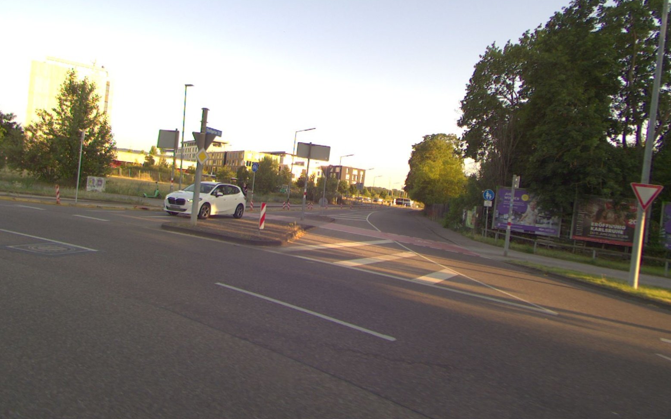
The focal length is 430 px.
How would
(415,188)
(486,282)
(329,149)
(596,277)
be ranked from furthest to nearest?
1. (415,188)
2. (329,149)
3. (596,277)
4. (486,282)

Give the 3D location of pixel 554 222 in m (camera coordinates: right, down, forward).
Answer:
(13.25, 0.75, 26.71)

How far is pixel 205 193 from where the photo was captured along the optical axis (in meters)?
17.9

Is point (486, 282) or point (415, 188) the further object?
point (415, 188)

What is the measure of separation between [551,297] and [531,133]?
59.6 feet

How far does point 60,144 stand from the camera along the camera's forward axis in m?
26.8

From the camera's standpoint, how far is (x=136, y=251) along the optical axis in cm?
832

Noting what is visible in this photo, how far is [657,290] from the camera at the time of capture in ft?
43.9

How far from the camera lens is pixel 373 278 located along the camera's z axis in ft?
29.9

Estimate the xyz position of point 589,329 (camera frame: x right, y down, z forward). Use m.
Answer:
(4.14, 1.88, 7.24)

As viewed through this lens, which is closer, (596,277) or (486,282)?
(486,282)

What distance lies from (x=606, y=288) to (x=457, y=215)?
956 inches

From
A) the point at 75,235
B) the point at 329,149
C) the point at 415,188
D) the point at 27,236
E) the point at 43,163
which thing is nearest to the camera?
the point at 27,236

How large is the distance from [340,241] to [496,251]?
893cm

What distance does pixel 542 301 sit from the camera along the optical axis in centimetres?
930

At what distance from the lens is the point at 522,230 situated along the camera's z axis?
2732 centimetres

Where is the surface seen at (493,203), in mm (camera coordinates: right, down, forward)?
(8840, -313, 24438)

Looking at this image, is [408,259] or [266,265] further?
[408,259]

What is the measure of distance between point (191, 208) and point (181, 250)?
8.21 metres

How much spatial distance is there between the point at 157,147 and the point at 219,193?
392 inches

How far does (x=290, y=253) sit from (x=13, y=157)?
26936mm

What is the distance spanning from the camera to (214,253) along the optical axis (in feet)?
31.2

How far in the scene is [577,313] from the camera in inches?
336
